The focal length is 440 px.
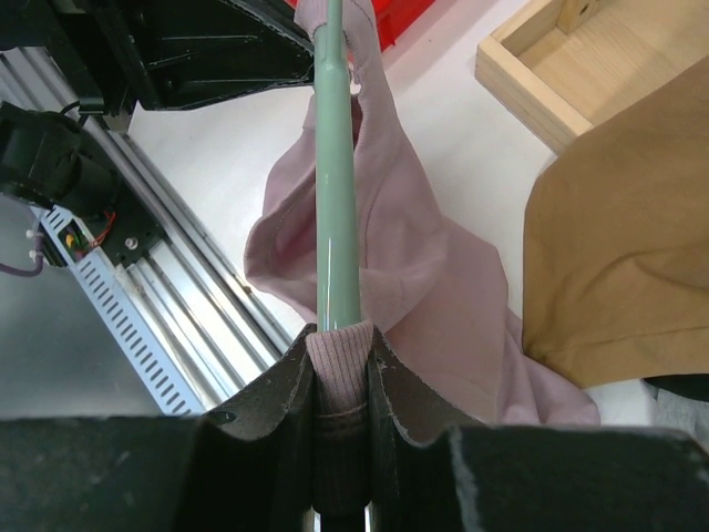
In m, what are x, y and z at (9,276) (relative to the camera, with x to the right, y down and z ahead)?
(-0.428, 0.008, 0.532)

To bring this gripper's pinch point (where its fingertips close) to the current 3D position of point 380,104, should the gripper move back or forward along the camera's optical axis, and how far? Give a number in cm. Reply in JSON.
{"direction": "forward", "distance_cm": 2.8}

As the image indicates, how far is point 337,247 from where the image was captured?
0.389 ft

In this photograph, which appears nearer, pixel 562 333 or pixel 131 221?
pixel 562 333

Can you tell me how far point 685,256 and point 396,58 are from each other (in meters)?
0.345

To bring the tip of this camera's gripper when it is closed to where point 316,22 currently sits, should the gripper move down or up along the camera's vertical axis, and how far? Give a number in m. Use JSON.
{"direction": "up", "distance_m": 0.110}

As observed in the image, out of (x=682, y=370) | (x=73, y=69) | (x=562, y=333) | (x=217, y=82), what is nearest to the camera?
(x=73, y=69)

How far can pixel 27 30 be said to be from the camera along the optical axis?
0.524ft

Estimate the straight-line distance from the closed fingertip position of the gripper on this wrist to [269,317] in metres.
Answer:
0.316

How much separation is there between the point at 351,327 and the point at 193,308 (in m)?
0.404

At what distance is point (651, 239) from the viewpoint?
32.0 cm

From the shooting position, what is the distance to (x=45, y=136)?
1.309 feet

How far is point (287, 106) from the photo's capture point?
0.498m

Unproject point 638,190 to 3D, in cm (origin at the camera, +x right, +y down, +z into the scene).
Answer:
(21.2, -5.9, 32.1)

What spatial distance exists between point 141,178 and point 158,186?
0.028 metres

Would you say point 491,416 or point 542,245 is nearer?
point 491,416

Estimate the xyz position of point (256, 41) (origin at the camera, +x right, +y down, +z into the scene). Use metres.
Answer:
(-0.041, -0.096, 0.182)

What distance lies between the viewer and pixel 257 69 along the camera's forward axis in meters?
0.194

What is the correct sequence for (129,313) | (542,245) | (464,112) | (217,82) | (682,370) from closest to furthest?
(217,82) < (682,370) < (542,245) < (464,112) < (129,313)

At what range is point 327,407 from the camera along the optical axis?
0.342 ft

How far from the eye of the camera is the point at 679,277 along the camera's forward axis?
0.294 metres

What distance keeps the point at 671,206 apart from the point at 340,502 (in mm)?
319

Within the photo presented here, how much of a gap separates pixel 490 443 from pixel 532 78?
42.9 centimetres

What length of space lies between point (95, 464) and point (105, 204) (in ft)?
1.798

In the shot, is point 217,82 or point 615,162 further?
point 615,162

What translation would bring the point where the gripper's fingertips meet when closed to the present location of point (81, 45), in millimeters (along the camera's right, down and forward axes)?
(-99, -104, 12)

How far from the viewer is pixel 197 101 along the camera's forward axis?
197mm
